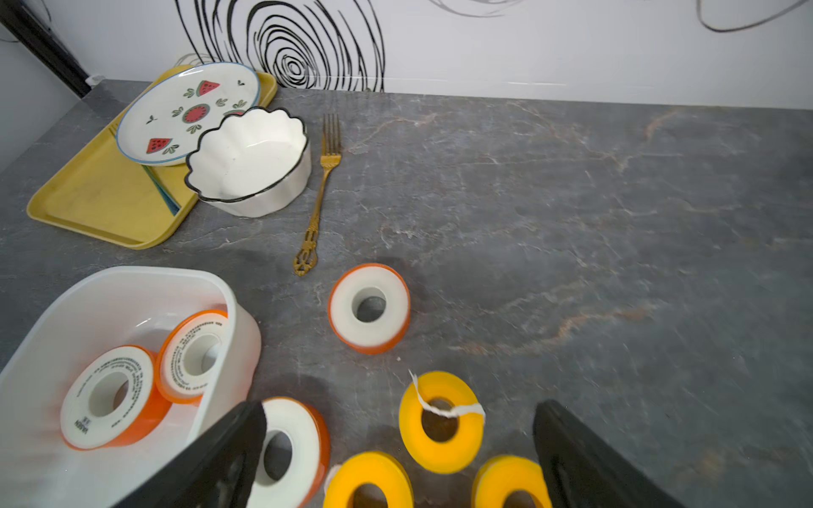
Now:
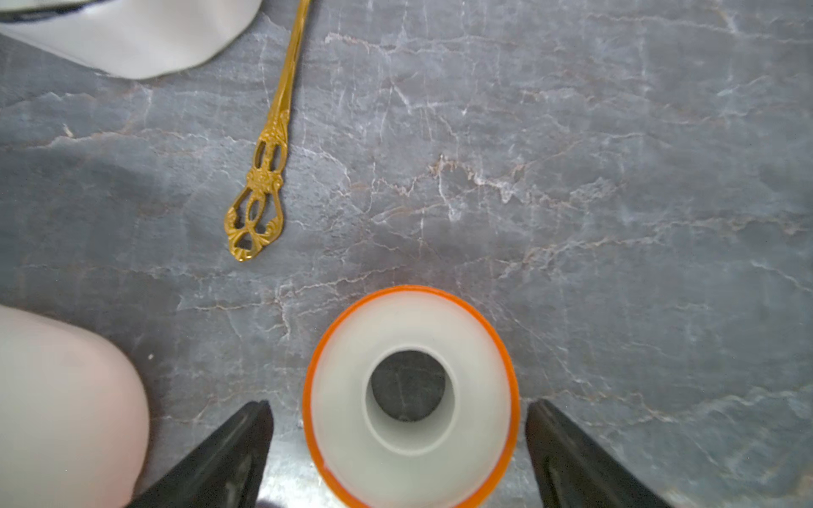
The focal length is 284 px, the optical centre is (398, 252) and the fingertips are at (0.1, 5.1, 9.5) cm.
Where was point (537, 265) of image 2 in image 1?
[426, 259]
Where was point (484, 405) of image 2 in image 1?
[398, 303]
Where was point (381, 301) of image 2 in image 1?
[355, 272]
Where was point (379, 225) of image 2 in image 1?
[357, 254]
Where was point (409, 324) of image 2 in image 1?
[367, 278]
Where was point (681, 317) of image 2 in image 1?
[491, 270]
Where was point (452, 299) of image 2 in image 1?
[385, 268]
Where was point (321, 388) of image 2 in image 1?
[334, 307]
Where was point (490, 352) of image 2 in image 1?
[399, 283]
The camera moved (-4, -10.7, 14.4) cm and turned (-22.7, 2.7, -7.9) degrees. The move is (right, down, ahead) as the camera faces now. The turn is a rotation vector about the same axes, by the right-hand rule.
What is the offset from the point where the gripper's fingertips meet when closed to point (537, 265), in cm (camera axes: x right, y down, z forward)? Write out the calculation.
Same point in image 1: (426, 259)
Lens distortion: small
With the camera's turn undone = (426, 259) rotated by (22.7, -2.7, 7.9) degrees = (421, 145)
Disparity in y = 145 - 265 = -120 px
Pixels from centre = 145 - 252 = -107 px
Depth = (focal length × move down - pixels from centre × move ahead) / disparity = (284 × (-10.7) - (-107) × 14.4) / (-120) = (-3038.8 - (-1540.8)) / (-120) = -1498 / (-120) = 12.5 cm
Right of the camera = (x - centre x) × depth / focal length = (537 - 398) × 12.5 / 284 = 6.1 cm
Down from the camera = (y - centre y) × depth / focal length = (265 - 252) × 12.5 / 284 = 0.6 cm
Offset = (right, down, depth) - fingertips = (6.1, 0.6, 12.5) - (0.1, 5.1, 9.5) = (6.0, -4.5, 3.0) cm
Between the fingers? no
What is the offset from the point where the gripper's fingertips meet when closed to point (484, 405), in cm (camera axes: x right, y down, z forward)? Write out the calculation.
Same point in image 1: (398, 303)
Lens distortion: small
With the camera's turn undone = (398, 303) rotated by (22.7, -2.7, 7.9) degrees = (385, 188)
Disparity in y = 188 - 405 = -217 px
Pixels from centre = 188 - 252 = -64 px
Depth = (focal length × move down - pixels from centre × move ahead) / disparity = (284 × (-10.7) - (-64) × 14.4) / (-217) = (-3038.8 - (-921.6)) / (-217) = -2117.2 / (-217) = 9.8 cm
Right of the camera ≈ 3.0 cm
Down from the camera ≈ 4.9 cm
Offset = (right, down, depth) - fingertips = (3.0, 4.9, 9.8) - (0.1, 5.1, 9.5) = (2.9, -0.2, 0.3) cm
Between the fingers? maybe
